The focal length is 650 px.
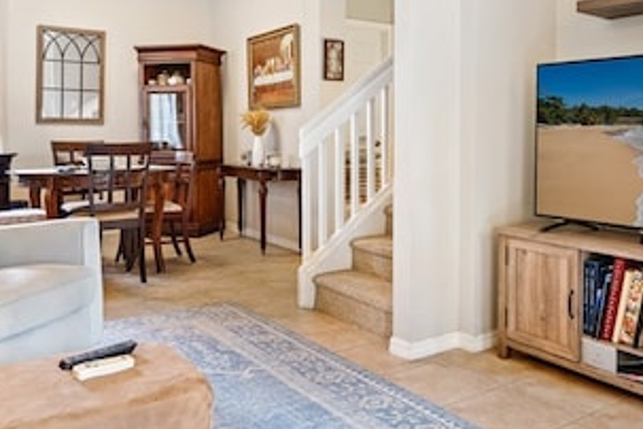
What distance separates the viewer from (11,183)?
256 inches

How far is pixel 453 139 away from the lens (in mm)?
3124

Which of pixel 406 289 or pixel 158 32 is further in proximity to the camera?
pixel 158 32

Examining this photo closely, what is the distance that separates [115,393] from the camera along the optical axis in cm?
176

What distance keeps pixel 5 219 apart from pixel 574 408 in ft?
11.9

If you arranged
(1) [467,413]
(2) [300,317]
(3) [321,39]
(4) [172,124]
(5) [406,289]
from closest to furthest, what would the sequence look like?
(1) [467,413]
(5) [406,289]
(2) [300,317]
(3) [321,39]
(4) [172,124]

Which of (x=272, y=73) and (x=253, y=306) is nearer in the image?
(x=253, y=306)

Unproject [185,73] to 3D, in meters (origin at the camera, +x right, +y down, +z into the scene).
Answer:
(-1.35, -1.47, 6.78)

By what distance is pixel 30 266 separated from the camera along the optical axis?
324 centimetres

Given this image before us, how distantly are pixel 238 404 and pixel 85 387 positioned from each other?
3.32 ft

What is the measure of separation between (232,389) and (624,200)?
71.4 inches

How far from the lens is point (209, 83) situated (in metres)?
6.85

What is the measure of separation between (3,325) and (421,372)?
1685 mm

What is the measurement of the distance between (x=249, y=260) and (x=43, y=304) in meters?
2.76

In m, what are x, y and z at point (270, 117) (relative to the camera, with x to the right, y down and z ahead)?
(-0.46, -0.94, 6.25)

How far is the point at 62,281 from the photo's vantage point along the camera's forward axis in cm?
302

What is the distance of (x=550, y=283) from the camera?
2.81 m

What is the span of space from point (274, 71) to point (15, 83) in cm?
248

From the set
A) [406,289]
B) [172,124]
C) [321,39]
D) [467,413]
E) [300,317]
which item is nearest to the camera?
[467,413]

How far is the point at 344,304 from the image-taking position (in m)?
3.79

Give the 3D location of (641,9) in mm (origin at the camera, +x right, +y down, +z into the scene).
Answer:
(1476, -938, 2704)

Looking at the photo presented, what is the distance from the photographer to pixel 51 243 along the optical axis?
3.31 metres
